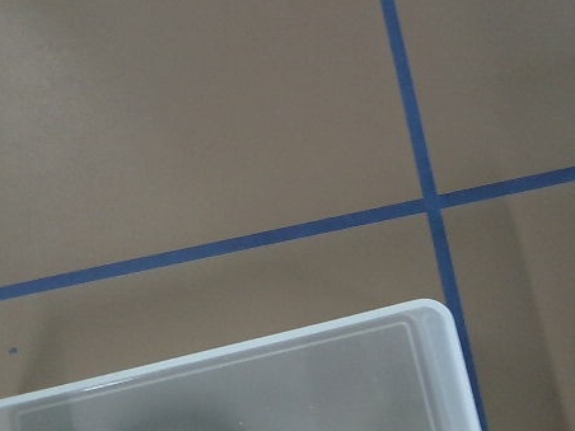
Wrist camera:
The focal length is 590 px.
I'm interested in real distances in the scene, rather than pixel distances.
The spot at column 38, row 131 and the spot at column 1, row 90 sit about 4.6 cm from each other.
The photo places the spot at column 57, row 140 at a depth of 44.7 cm.
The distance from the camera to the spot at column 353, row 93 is 42.5 cm.
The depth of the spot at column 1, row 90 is 45.8 cm.
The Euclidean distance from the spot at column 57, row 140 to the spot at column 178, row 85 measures 10.0 cm.
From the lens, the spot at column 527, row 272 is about 39.5 cm away.
